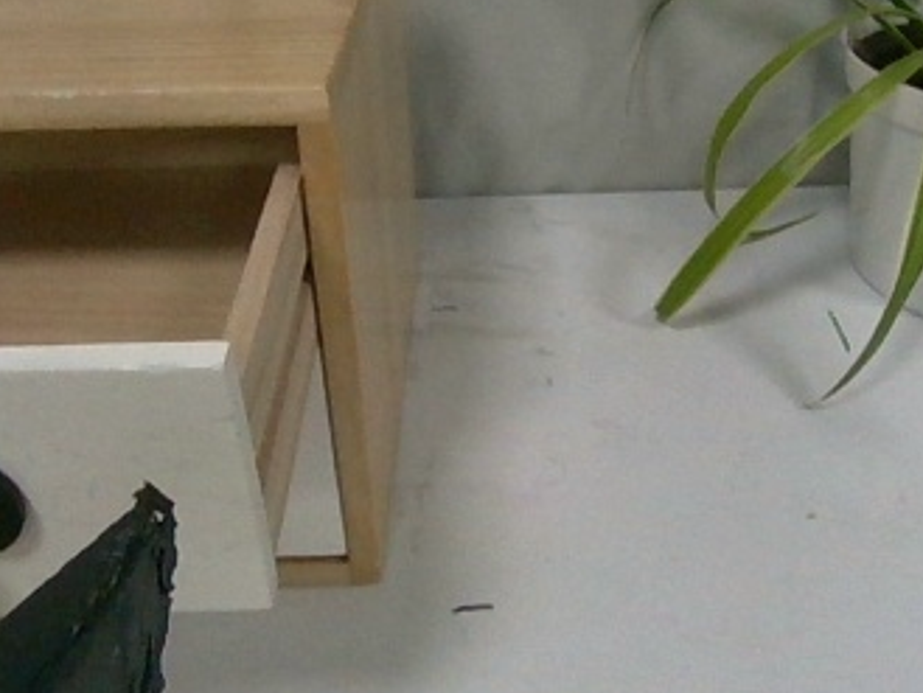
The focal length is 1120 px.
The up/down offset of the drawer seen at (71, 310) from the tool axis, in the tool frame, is 5.2in down.
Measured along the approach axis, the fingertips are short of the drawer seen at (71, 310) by 9.5in.
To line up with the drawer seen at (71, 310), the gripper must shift left.
